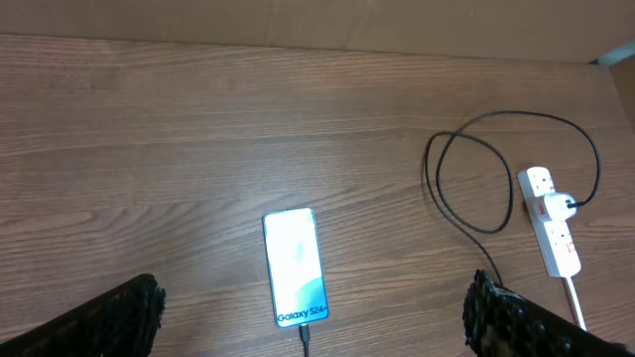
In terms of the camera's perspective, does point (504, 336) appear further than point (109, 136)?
No

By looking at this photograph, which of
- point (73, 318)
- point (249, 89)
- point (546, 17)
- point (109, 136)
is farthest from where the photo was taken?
point (546, 17)

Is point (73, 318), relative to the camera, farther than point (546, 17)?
No

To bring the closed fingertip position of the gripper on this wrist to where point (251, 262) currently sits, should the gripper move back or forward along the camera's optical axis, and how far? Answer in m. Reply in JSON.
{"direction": "forward", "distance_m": 0.360}

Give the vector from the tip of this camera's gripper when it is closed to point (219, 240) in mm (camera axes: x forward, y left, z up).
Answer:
(355, 137, -52)

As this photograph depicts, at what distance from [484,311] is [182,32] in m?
0.541

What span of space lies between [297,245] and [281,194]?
0.080 meters

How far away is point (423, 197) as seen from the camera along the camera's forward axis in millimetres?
568

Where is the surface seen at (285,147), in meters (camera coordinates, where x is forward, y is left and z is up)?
(0.515, 0.053, 0.051)

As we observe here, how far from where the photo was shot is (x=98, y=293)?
0.393 metres

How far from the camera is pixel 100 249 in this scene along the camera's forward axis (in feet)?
1.330

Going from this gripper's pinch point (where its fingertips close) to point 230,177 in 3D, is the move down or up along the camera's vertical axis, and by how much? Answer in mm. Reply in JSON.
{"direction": "up", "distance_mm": 37}

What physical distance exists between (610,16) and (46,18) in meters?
0.969

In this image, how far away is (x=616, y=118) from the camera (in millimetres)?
798

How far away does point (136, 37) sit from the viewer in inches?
18.95

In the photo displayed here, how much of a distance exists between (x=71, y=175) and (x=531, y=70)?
91.7 centimetres

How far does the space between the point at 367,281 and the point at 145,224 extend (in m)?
0.330

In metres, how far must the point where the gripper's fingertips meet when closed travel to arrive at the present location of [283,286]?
0.380

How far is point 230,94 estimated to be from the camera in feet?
1.672

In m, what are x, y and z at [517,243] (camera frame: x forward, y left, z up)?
(0.605, -0.377, -0.122)

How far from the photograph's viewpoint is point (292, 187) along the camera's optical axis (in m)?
0.501

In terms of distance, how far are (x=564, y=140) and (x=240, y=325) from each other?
77.3cm

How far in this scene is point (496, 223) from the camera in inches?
23.72

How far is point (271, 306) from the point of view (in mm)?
449

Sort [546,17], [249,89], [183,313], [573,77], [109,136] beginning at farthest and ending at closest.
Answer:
[573,77] → [546,17] → [249,89] → [109,136] → [183,313]

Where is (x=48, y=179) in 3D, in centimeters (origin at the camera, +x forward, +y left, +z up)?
(40.7, 34.5, -0.1)

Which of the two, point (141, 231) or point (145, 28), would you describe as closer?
point (141, 231)
